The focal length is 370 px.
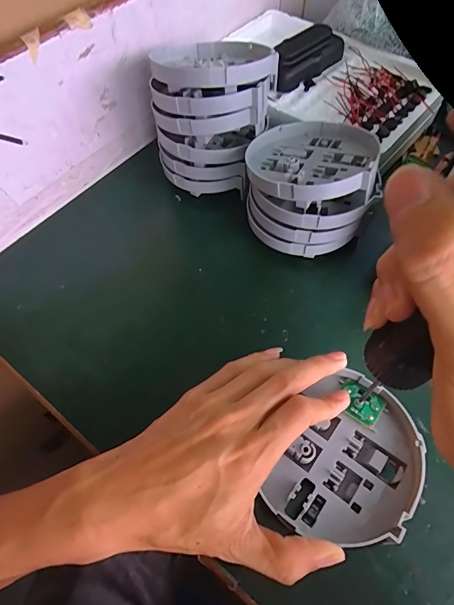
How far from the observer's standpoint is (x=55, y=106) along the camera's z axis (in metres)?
0.32

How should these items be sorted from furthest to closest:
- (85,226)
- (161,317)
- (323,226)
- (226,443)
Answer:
(161,317) → (85,226) → (323,226) → (226,443)

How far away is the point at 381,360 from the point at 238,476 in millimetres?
98

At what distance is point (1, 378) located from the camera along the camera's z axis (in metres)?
0.49

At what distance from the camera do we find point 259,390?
233 mm

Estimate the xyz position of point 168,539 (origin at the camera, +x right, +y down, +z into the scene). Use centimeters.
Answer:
(-3.2, 13.0, 20.4)

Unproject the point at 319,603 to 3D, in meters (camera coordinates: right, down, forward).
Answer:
(0.053, 0.171, 0.212)

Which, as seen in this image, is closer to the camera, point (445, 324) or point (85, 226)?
point (445, 324)

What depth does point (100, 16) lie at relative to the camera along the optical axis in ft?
1.01

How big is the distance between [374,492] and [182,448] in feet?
0.39

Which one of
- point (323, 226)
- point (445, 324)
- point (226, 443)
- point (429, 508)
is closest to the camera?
point (445, 324)

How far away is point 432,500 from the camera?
9.27 inches

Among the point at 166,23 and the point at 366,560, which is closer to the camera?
the point at 366,560

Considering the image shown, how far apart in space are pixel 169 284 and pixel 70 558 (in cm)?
32.8

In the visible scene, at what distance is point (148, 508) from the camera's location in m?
0.20

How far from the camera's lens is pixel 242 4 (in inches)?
16.84

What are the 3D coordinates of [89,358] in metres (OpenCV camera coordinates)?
(-0.176, 0.071, 0.477)

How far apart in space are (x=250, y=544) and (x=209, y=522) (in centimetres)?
2.6

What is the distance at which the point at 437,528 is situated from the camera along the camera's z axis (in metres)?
0.23

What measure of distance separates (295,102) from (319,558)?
39.7cm

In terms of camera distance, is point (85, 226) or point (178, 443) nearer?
point (178, 443)

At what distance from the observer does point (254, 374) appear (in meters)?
0.24

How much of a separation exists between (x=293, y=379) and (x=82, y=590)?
336mm
